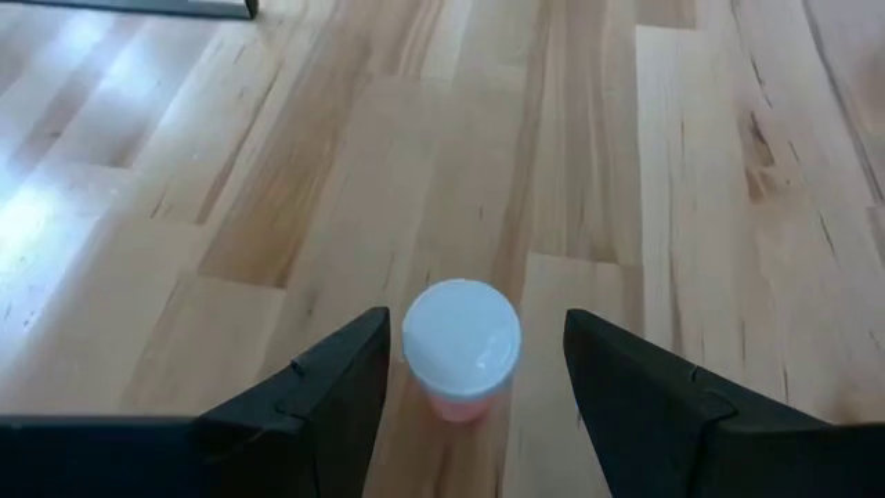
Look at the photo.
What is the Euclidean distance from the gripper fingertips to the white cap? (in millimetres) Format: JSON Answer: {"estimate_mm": 14}
